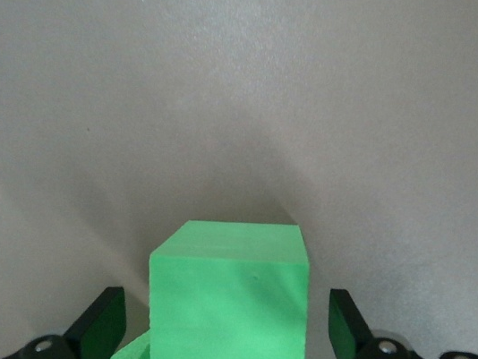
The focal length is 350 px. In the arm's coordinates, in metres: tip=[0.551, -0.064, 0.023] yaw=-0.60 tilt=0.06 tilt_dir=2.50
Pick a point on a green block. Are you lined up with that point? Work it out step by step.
Green block: pixel (228, 306)
Going straight down, the gripper lands at: (227, 311)
Gap right in the image: about 0.005 m
Gap up in the image: about 0.018 m
Image right, in the arm's axes = (cos(yaw), sin(yaw)) = (cos(-0.60), sin(-0.60)) = (0.825, -0.565)
Image up, in the arm's axes = (-sin(yaw), cos(yaw)) = (0.565, 0.825)
Move = gap right * image right + gap up * image up = 0.005 * (0.825, -0.565) + 0.018 * (0.565, 0.825) = (0.014, 0.012) m
New position = tip + move = (0.551, -0.064) + (0.014, 0.012) = (0.565, -0.052) m
Length of the move = sqrt(0.014^2 + 0.012^2) = 0.018 m
Lined up (within 0.02 m)? 0.018 < 0.02, so yes
